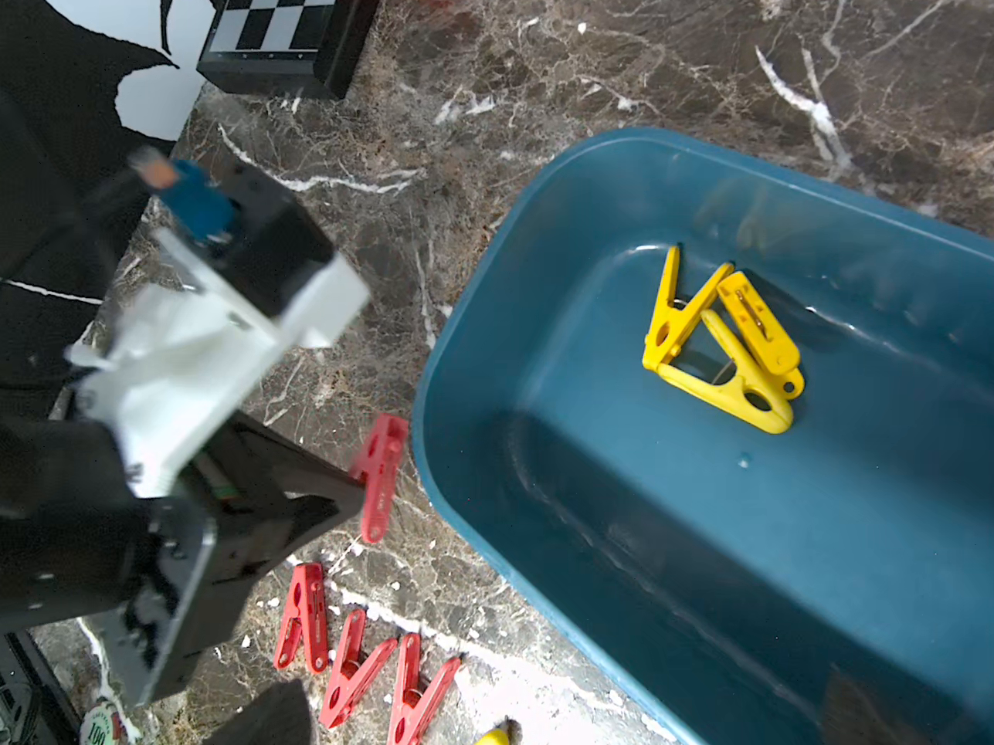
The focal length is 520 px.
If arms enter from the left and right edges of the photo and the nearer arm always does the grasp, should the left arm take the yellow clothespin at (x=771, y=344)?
no
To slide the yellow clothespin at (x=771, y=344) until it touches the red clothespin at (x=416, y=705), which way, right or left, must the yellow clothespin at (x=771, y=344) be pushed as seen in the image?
left
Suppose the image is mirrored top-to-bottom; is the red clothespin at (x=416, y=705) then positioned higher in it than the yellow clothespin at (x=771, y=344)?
yes
